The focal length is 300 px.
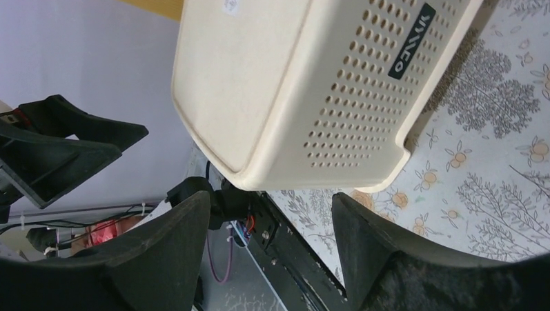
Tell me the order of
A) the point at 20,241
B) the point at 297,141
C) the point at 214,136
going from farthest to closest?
1. the point at 20,241
2. the point at 214,136
3. the point at 297,141

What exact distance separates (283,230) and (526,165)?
0.35 m

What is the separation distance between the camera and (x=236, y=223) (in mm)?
632

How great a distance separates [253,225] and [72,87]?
462 millimetres

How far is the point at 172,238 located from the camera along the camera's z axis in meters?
0.09

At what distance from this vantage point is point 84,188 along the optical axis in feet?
2.39

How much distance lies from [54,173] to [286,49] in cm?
24.0

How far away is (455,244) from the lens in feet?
0.99

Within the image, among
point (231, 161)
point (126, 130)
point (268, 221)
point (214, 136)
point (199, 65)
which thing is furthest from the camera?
point (268, 221)

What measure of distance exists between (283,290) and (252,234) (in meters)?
0.12

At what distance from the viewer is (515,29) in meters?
0.26

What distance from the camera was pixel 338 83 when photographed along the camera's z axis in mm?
223

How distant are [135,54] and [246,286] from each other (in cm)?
54.0

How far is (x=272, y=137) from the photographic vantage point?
9.02 inches

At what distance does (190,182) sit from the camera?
1.691 ft

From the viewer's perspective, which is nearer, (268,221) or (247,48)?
(247,48)

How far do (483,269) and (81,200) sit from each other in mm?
872

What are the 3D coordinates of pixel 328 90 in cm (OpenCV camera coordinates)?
(3.9, -4.8, 22.1)

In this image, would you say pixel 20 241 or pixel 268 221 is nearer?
pixel 268 221

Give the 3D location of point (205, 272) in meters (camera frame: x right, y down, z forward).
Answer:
(-0.177, 0.298, 0.754)

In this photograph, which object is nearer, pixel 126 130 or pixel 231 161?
pixel 231 161

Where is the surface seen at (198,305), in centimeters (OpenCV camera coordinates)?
(-20.0, 39.0, 76.4)

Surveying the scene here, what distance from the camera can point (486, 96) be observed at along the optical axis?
0.28 meters
